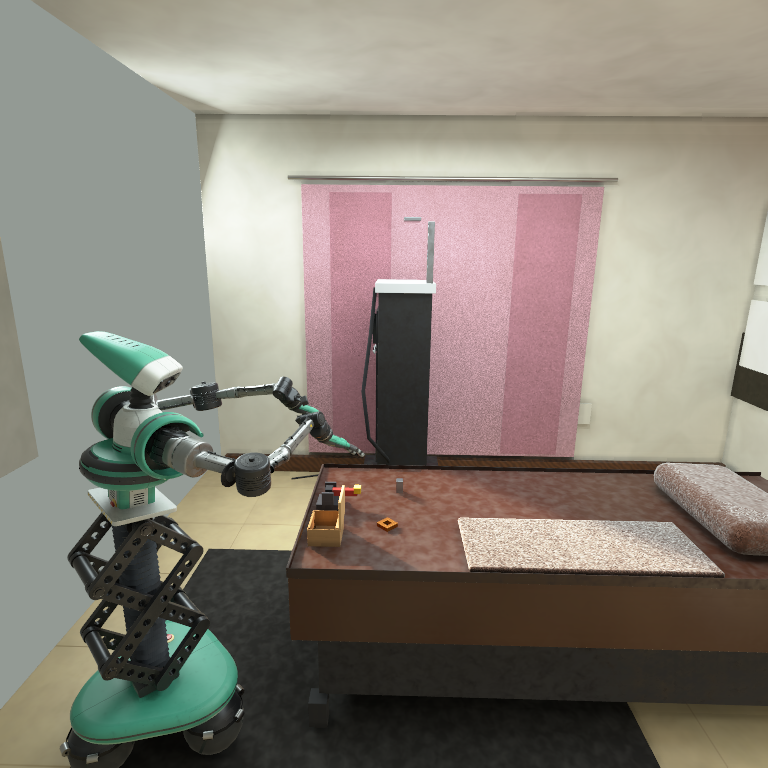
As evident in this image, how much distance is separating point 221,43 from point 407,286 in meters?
1.55

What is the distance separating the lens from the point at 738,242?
12.142ft

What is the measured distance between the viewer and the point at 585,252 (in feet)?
12.06

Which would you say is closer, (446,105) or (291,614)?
(291,614)

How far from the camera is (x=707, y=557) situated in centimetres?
176.1

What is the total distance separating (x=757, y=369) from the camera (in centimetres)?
369.9

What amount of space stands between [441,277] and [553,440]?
1581 millimetres

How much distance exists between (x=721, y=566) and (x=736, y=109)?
10.232 feet

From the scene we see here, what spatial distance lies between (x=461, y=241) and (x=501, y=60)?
129.2cm

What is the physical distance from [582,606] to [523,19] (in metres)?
2.29

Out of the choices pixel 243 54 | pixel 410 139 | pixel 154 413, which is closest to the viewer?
pixel 154 413

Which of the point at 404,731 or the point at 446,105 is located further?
the point at 446,105

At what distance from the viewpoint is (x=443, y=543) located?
6.161 ft

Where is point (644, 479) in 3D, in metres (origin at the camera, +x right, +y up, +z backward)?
(1.255, -0.460, -2.432)

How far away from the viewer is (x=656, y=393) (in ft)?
13.13

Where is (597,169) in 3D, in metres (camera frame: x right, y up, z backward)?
(1.523, 1.530, -3.599)

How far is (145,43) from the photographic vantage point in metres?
2.36

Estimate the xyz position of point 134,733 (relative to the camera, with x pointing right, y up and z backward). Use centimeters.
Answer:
(-80.4, -112.6, -162.5)

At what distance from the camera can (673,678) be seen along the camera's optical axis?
1875 mm

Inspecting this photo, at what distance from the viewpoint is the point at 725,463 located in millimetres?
4085

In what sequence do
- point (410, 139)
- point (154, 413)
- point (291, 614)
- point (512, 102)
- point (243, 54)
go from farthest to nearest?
point (410, 139), point (512, 102), point (243, 54), point (291, 614), point (154, 413)

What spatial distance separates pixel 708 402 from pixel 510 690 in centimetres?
314.1

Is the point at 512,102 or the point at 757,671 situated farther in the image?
the point at 512,102
